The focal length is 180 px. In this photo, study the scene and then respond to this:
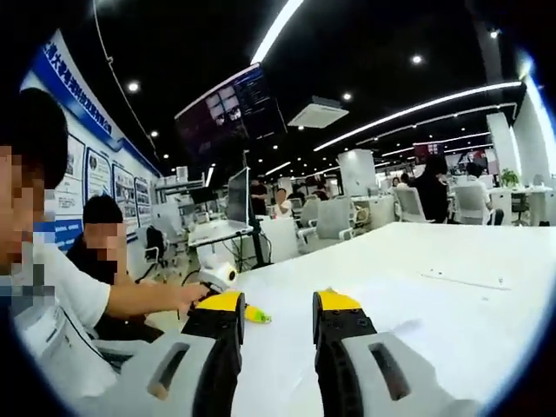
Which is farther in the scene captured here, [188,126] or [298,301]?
[188,126]

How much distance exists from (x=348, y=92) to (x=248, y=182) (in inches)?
132.12

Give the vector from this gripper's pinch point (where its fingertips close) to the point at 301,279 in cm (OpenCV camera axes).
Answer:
(5.8, 14.5, 38.1)

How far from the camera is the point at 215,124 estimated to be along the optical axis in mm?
787

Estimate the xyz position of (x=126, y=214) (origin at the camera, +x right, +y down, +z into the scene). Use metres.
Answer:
(-2.408, 0.047, 2.167)

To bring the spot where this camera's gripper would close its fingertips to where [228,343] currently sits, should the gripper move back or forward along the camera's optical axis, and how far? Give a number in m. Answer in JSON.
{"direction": "back", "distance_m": 0.060}

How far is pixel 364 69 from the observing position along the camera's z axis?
6.731 feet

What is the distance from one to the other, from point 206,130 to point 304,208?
252.0cm

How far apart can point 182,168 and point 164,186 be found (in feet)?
2.32

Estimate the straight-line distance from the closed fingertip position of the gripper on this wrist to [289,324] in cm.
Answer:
23.9

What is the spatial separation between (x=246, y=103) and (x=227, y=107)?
0.10 meters

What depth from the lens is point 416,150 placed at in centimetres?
209.8

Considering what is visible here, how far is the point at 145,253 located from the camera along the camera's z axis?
227.2cm

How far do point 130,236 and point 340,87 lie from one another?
444.8cm

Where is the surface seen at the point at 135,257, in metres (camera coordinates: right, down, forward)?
(-2.302, 0.748, 2.212)

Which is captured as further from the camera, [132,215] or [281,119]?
[132,215]

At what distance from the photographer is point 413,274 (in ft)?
1.20

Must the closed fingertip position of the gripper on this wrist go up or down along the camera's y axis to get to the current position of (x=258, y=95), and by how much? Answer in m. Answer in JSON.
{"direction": "up", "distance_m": 0.543}

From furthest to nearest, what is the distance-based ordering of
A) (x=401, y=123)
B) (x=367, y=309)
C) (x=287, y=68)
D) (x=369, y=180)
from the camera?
(x=369, y=180) > (x=401, y=123) > (x=287, y=68) > (x=367, y=309)

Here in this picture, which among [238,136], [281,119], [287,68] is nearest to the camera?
[281,119]

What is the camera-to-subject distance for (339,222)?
2.12m

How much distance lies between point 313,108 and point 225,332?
3340 mm

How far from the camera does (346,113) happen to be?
9.862ft

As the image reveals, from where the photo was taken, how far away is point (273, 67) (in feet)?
6.75

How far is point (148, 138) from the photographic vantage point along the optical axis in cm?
314.5

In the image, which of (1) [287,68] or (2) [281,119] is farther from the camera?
(1) [287,68]

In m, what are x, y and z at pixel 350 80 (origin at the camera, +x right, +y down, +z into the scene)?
(1.261, -2.283, 2.405)
